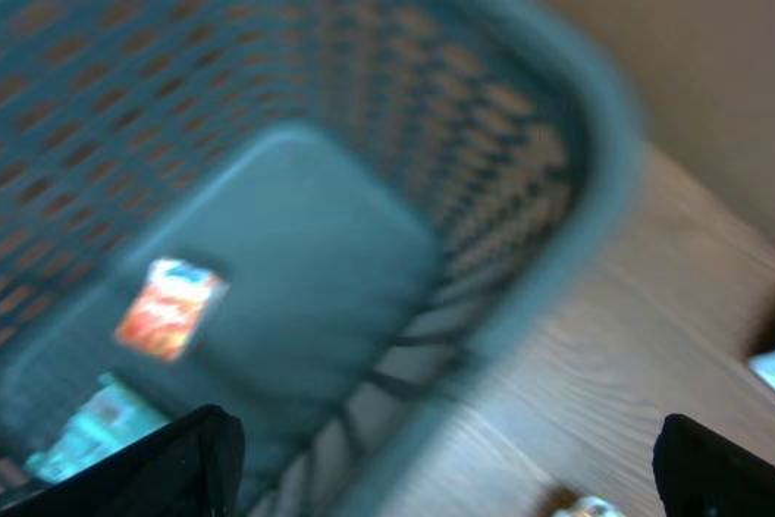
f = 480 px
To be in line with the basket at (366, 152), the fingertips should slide 2.8 in left.
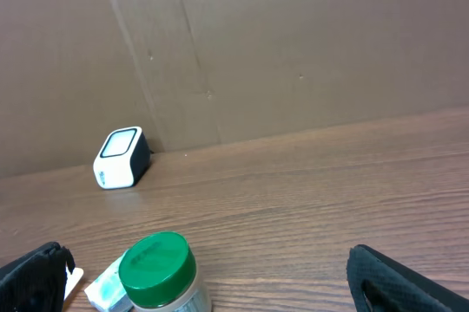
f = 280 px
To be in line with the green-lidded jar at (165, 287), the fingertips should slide 1.5 in left.
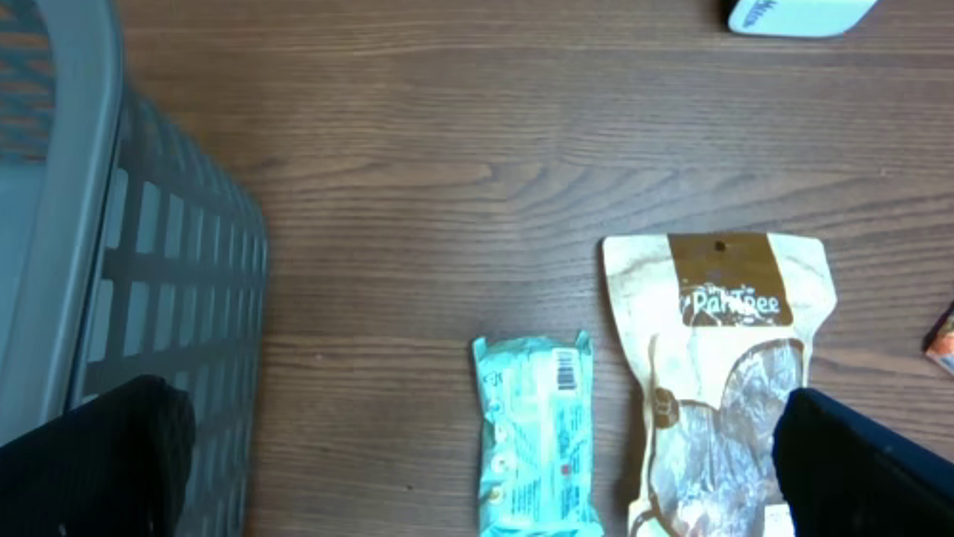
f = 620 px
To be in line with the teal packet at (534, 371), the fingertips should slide 1.4 in right.
